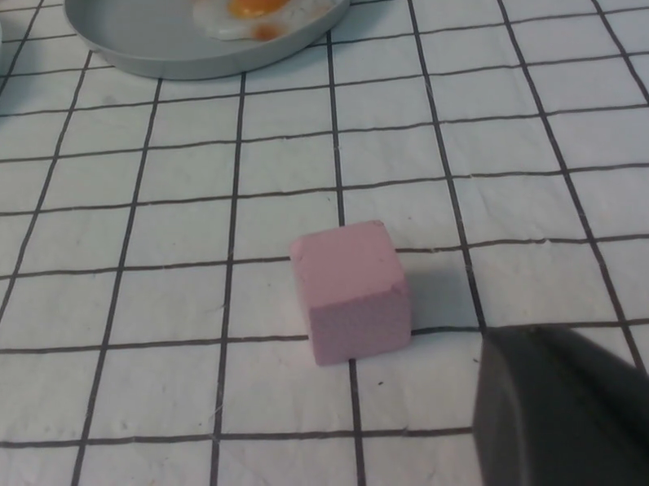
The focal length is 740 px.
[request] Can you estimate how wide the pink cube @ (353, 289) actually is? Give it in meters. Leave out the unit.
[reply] 0.036
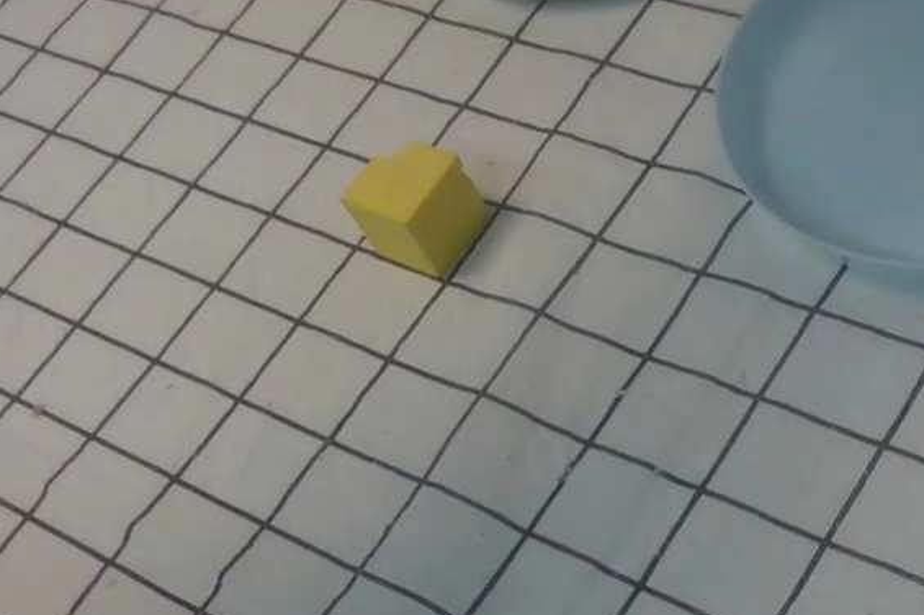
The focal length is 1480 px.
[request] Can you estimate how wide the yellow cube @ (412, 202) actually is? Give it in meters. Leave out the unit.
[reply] 0.047
